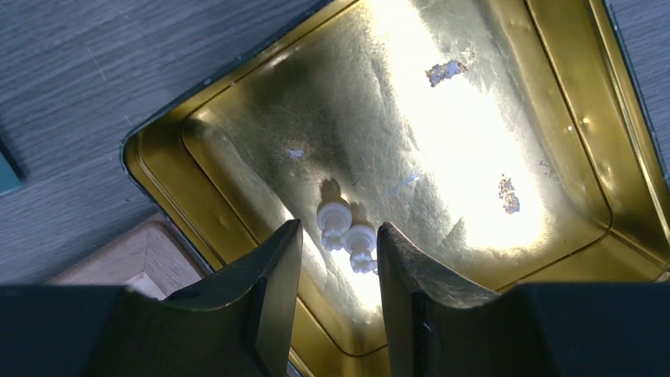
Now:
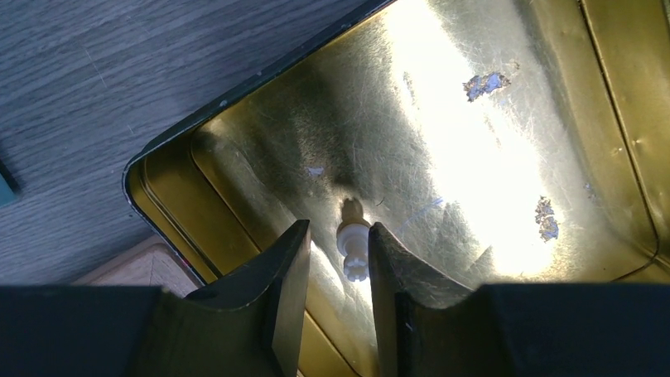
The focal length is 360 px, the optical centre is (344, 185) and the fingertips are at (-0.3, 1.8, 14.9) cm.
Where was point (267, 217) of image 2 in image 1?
[252, 197]
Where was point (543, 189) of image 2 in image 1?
[505, 167]
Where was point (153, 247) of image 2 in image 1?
[148, 224]
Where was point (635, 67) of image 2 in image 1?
[574, 55]
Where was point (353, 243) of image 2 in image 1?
[331, 218]
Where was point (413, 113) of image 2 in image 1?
[382, 98]
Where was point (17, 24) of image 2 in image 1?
[26, 25]
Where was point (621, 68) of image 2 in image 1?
[563, 55]
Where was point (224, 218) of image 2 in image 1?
[214, 198]
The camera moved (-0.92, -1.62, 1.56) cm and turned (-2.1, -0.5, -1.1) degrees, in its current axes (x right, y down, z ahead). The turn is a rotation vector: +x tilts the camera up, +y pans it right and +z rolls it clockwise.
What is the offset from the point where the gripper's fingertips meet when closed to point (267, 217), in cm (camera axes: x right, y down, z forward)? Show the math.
In image 1: (252, 197)
Lens distortion: small
Without the rotation = (252, 197) rotated by (2.1, 0.5, 1.1) degrees = (255, 182)
Disparity in y = 182 - 217 = -35 px
Pixels from centre = 182 - 185 = -3 px
Depth = (focal length · move down - pixels from centre · move ahead) / disparity = (360 · (-1.62) - (-3) · 1.56) / (-35) = (-583.2 - (-4.68)) / (-35) = -578.52 / (-35) = 16.5 cm
Right of the camera = (x - centre x) · depth / focal length = (267 - 344) · 16.5 / 360 = -3.5 cm
Down from the camera = (y - centre y) · depth / focal length = (217 - 185) · 16.5 / 360 = 1.5 cm
From the fingertips = (right, down, depth) - fingertips = (-3.5, 1.5, 16.5) - (-0.3, 1.8, 14.9) = (-3.2, -0.3, 1.6) cm
Between the fingers? maybe
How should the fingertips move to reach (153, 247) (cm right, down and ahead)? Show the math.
In image 1: (148, 224)
Lens distortion: small
Without the rotation = (148, 224) rotated by (2.1, 0.5, 1.1) degrees = (152, 207)
Disparity in y = 207 - 247 = -40 px
Pixels from centre = 207 - 185 = 22 px
Depth = (focal length · move down - pixels from centre · move ahead) / disparity = (360 · (-1.62) - 22 · 1.56) / (-40) = (-583.2 - 34.32) / (-40) = -617.52 / (-40) = 15.4 cm
Right of the camera = (x - centre x) · depth / focal length = (153 - 344) · 15.4 / 360 = -8.2 cm
Down from the camera = (y - centre y) · depth / focal length = (247 - 185) · 15.4 / 360 = 2.7 cm
From the fingertips = (right, down, depth) - fingertips = (-8.2, 2.7, 15.4) - (-0.3, 1.8, 14.9) = (-7.9, 0.9, 0.5) cm
Between the fingers? no
